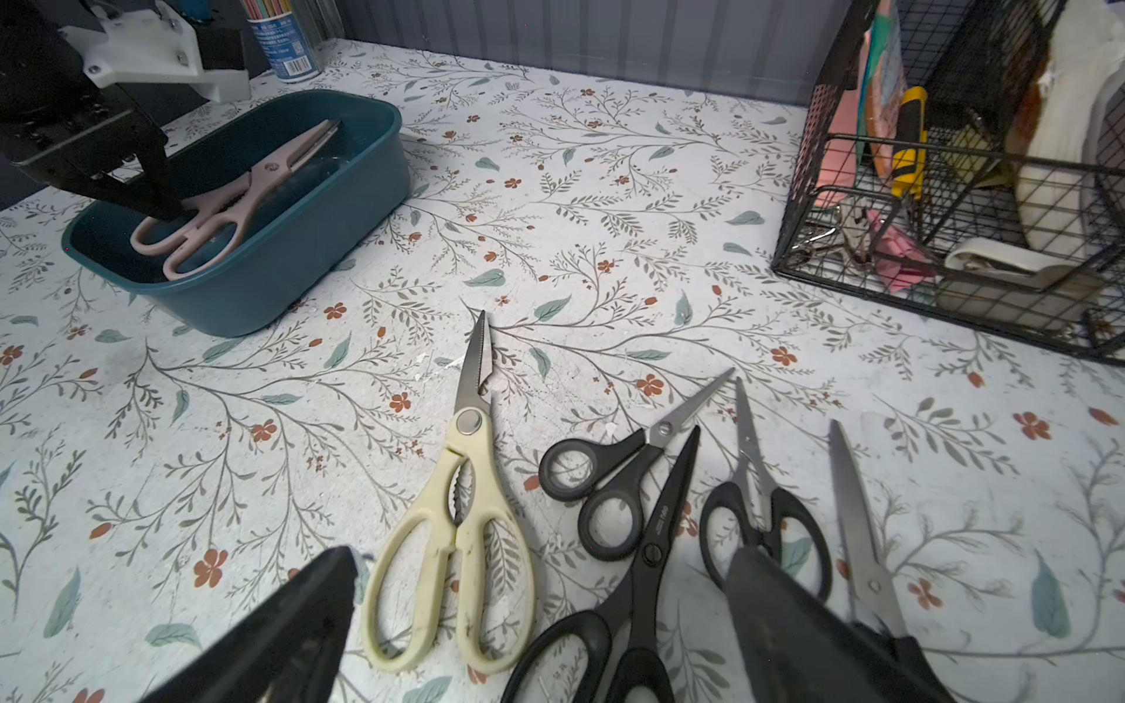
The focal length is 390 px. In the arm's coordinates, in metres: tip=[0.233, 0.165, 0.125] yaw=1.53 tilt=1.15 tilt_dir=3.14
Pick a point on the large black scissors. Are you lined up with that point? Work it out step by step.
Large black scissors: at (728, 496)
Where the gripper would land if lowered straight down: (564, 626)
Offset right in the picture ≈ 0.088 m
Offset up in the picture ≈ 0.053 m
Picture right, in the arm's axes = (cos(yaw), sin(yaw)) = (cos(1.53), sin(1.53)) = (0.041, 0.999)
Picture up, in the arm's axes = (-sin(yaw), cos(yaw)) = (-0.999, 0.041)
Move = offset right × picture right + offset up × picture up = 0.088 × (0.041, 0.999) + 0.053 × (-0.999, 0.041) = (-0.049, 0.090) m
Goal = tip + move = (0.233, 0.165) + (-0.049, 0.090) = (0.184, 0.255) m
Distance to move = √((-0.049)² + 0.090²) = 0.102 m
Lined up (within 0.02 m)? 0.102 ≥ 0.02, so no
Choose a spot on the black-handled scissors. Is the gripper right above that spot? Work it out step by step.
Black-handled scissors: at (607, 457)
Where the gripper would land if lowered straight down: (564, 626)
Offset right in the picture ≈ 0.026 m
Offset up in the picture ≈ 0.073 m
Picture right, in the arm's axes = (cos(yaw), sin(yaw)) = (cos(1.53), sin(1.53)) = (0.041, 0.999)
Picture up, in the arm's axes = (-sin(yaw), cos(yaw)) = (-0.999, 0.041)
Move = offset right × picture right + offset up × picture up = 0.026 × (0.041, 0.999) + 0.073 × (-0.999, 0.041) = (-0.072, 0.029) m
Goal = tip + move = (0.233, 0.165) + (-0.072, 0.029) = (0.161, 0.194) m
Distance to move = √((-0.072)² + 0.029²) = 0.078 m
Lined up (within 0.02 m)? 0.078 ≥ 0.02, so no
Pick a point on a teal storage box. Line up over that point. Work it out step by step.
Teal storage box: at (345, 191)
Where the gripper would land if lowered straight down: (564, 626)
Offset right in the picture ≈ -0.166 m
Offset up in the picture ≈ 0.262 m
Picture right, in the arm's axes = (cos(yaw), sin(yaw)) = (cos(1.53), sin(1.53)) = (0.041, 0.999)
Picture up, in the arm's axes = (-sin(yaw), cos(yaw)) = (-0.999, 0.041)
Move = offset right × picture right + offset up × picture up = -0.166 × (0.041, 0.999) + 0.262 × (-0.999, 0.041) = (-0.269, -0.155) m
Goal = tip + move = (0.233, 0.165) + (-0.269, -0.155) = (-0.036, 0.010) m
Distance to move = √((-0.269)² + (-0.155)²) = 0.310 m
Already lined up (within 0.02 m)? 0.310 ≥ 0.02, so no
